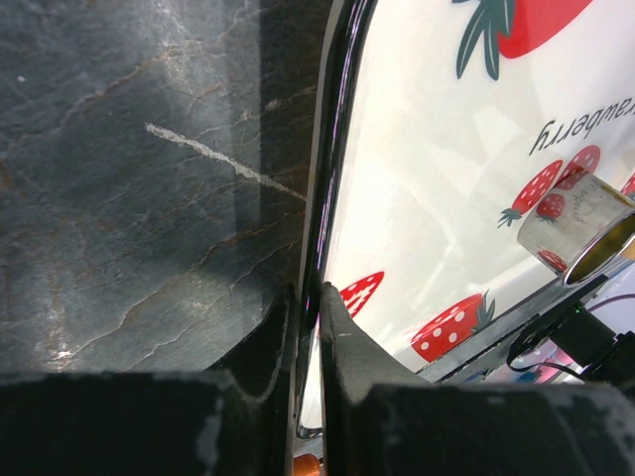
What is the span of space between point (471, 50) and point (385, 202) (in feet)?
0.17

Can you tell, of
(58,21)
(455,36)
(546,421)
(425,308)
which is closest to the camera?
(546,421)

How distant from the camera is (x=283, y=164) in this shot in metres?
0.11

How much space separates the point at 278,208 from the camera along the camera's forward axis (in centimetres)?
12.1

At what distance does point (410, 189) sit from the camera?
0.486ft

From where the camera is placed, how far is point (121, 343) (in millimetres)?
121

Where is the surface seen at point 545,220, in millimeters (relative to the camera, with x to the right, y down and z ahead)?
(125, -9, 235)

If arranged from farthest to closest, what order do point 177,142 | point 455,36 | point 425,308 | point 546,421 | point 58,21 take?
1. point 425,308
2. point 455,36
3. point 177,142
4. point 58,21
5. point 546,421

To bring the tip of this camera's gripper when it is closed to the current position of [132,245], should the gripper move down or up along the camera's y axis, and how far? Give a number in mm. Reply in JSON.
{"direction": "up", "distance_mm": 17}

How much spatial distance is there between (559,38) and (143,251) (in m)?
0.14

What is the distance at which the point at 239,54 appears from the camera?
85 millimetres

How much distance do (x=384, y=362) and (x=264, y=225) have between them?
0.183ft

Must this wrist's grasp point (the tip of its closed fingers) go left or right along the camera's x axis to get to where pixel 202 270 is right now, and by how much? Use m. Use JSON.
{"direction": "left", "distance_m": 0.029}

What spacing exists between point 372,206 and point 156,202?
70 millimetres

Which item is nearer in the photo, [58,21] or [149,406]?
[149,406]

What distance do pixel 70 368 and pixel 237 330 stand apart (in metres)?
0.05

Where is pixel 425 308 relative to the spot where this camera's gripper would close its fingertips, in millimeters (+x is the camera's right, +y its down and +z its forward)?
(64, 21, 95)

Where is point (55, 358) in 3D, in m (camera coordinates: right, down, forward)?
(-0.068, 0.031, 0.110)

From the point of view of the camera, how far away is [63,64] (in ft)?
0.23

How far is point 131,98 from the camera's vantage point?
78 millimetres

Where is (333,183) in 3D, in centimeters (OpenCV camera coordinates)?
(0.4, -1.4, 11.4)

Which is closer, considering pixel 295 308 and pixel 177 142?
pixel 177 142

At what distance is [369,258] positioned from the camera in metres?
0.16

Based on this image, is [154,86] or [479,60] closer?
[154,86]

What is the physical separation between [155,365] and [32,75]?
0.10 meters

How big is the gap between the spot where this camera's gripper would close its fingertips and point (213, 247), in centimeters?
4.4

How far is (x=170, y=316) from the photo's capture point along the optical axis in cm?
12.6
